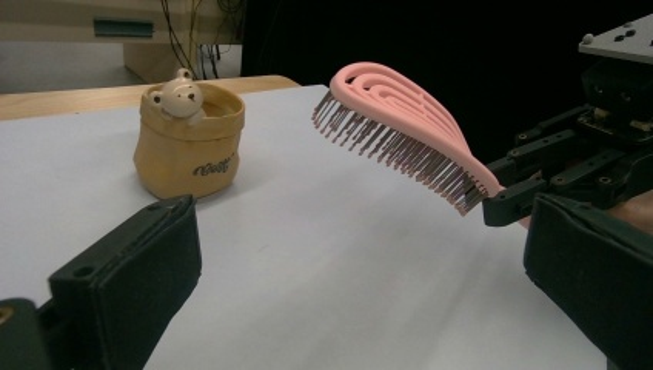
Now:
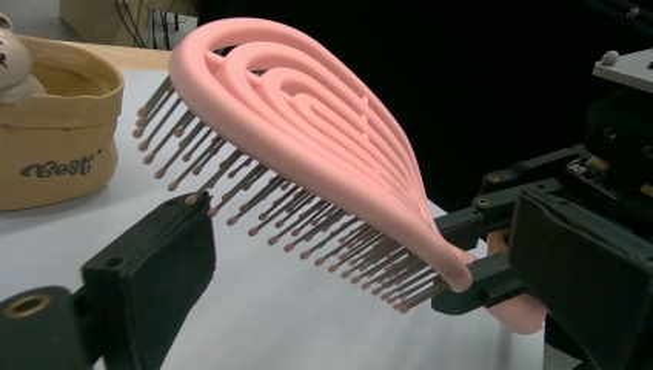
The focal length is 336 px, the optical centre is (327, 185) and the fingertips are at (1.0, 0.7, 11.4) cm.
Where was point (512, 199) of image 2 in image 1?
[537, 147]
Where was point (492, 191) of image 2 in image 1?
[521, 145]
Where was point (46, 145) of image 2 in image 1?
[207, 152]
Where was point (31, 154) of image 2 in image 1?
[199, 159]
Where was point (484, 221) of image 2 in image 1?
[516, 165]
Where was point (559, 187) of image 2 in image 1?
[573, 134]
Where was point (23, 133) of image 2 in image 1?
[196, 145]
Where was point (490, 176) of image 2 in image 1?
[520, 135]
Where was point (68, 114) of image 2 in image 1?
[219, 129]
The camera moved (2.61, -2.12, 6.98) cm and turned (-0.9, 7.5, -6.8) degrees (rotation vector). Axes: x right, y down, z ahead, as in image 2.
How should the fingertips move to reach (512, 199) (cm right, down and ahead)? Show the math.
Match in image 1: (537, 147)
Lens distortion: small
Corrected for the turn = (537, 147) rotated by (0.9, -7.5, 6.8) degrees = (483, 165)
Parallax in y = 165 - 199 = -34 px
Pixels from centre = 165 - 185 = -20 px
Depth = (focal length · move down - pixels from centre · move ahead) / parallax = (336 · (-2.12) - (-20) · 6.98) / (-34) = (-712.32 - (-139.6)) / (-34) = -572.72 / (-34) = 16.8 cm
Right of the camera = (x - centre x) · depth / focal length = (512 - 327) · 16.8 / 336 = 9.2 cm
Down from the camera = (y - centre y) · depth / focal length = (199 - 185) · 16.8 / 336 = 0.7 cm
From the fingertips = (right, down, depth) - fingertips = (9.2, 0.7, 16.8) - (1.0, 0.7, 11.4) = (8.2, 0.0, 5.4) cm
If I closed now, would that point be between the fingertips? no
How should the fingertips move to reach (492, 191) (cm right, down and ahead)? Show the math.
Match in image 1: (521, 145)
Lens distortion: small
Corrected for the turn = (521, 145) rotated by (0.9, -7.5, 6.8) degrees = (470, 162)
Parallax in y = 162 - 191 = -29 px
Pixels from centre = 162 - 185 = -23 px
Depth = (focal length · move down - pixels from centre · move ahead) / parallax = (336 · (-2.12) - (-23) · 6.98) / (-29) = (-712.32 - (-160.54)) / (-29) = -551.78 / (-29) = 19.0 cm
Right of the camera = (x - centre x) · depth / focal length = (492 - 327) · 19.0 / 336 = 9.3 cm
Down from the camera = (y - centre y) · depth / focal length = (191 - 185) · 19.0 / 336 = 0.3 cm
From the fingertips = (right, down, depth) - fingertips = (9.3, 0.3, 19.0) - (1.0, 0.7, 11.4) = (8.3, -0.4, 7.6) cm
If I closed now, would that point be between the fingertips? no
